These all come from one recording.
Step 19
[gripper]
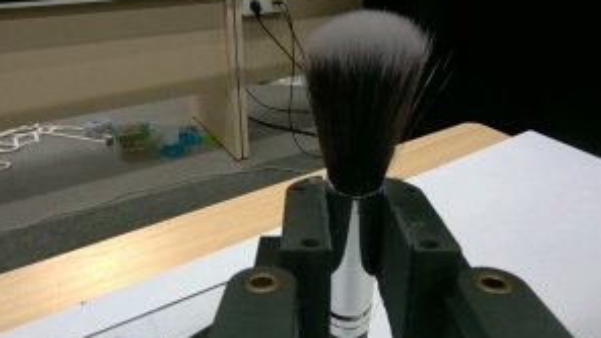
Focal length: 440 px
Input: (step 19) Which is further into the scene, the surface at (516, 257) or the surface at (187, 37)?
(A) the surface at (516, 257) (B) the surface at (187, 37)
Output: (B)
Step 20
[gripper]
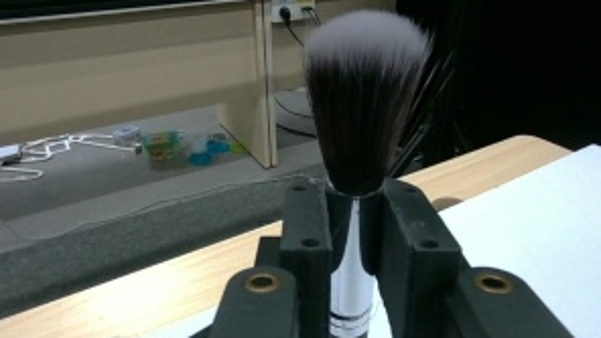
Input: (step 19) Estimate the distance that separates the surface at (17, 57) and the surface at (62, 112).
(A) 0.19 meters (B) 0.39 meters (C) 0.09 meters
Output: (A)
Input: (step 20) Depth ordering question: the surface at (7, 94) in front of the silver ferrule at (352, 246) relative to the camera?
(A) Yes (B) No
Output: (B)
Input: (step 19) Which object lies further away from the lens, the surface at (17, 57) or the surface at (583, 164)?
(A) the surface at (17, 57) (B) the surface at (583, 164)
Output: (A)
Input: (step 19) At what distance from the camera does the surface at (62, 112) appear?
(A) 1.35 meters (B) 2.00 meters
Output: (A)
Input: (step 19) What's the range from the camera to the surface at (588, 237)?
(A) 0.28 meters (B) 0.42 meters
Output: (B)
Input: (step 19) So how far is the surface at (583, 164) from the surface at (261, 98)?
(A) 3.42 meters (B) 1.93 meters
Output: (B)
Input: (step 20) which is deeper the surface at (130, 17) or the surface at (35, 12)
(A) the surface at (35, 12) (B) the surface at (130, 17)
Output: (B)
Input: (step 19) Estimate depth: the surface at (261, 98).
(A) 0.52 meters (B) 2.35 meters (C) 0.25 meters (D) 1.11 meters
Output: (B)
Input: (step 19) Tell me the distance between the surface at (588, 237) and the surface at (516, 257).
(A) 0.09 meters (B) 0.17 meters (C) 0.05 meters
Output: (A)
